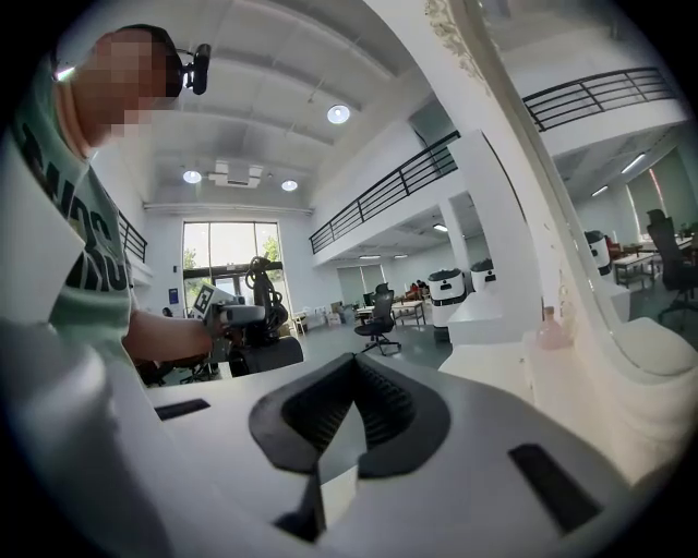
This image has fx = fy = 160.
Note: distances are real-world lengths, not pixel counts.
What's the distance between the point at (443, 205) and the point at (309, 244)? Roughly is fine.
Just about 5.3 m.
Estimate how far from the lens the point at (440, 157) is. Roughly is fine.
I'd say 2.8 m.
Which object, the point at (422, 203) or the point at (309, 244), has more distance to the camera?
I think the point at (309, 244).
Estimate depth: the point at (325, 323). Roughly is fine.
Approximately 6.4 m.
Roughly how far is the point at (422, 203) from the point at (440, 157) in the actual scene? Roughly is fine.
I get 1.1 m.
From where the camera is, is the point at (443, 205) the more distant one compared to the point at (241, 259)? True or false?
false
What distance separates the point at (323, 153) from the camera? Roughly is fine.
Depth: 4.9 m.
